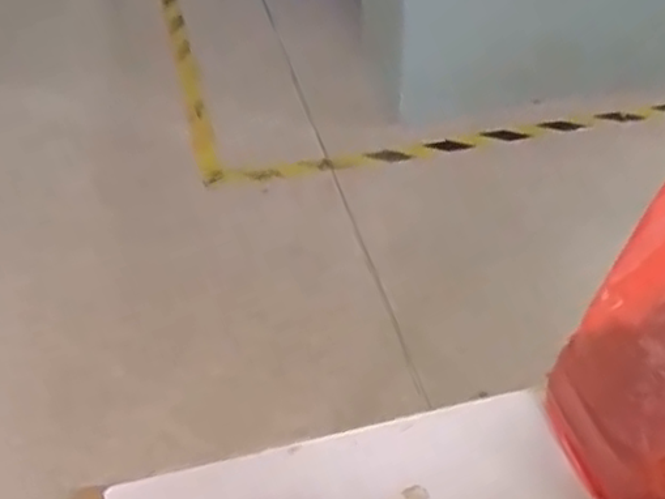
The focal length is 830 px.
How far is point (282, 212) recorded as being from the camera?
92.13 inches

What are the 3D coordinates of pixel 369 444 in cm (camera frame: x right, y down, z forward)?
(3.7, 19.4, 80.8)

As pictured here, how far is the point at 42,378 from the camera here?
1.988 m

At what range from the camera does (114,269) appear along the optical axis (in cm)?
218.9

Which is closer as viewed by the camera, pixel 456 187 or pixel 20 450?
pixel 20 450

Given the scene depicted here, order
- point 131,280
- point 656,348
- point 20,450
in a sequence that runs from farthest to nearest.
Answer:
point 131,280 → point 20,450 → point 656,348

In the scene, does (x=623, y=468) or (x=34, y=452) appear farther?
(x=34, y=452)

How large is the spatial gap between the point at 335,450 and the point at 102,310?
1.417 m

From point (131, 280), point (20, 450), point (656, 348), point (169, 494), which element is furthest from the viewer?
point (131, 280)

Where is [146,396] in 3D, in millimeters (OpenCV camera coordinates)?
(-432, 348, 1964)

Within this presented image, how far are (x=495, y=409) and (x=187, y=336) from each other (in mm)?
1336

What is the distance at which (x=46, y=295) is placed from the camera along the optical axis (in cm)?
210.6

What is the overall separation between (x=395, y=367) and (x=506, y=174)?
70.4cm

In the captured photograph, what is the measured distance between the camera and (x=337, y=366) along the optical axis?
2.019 metres

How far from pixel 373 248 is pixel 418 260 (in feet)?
0.433

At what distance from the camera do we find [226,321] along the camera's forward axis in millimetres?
2115

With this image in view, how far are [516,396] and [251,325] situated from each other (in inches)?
52.32

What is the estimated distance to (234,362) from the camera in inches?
80.55

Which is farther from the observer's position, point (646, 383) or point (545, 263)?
point (545, 263)

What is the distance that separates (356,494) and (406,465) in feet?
0.193

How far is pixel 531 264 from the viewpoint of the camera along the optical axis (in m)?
2.086

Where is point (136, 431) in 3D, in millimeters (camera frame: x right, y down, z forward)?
(-452, 427, 1940)

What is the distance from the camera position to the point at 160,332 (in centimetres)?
208.0
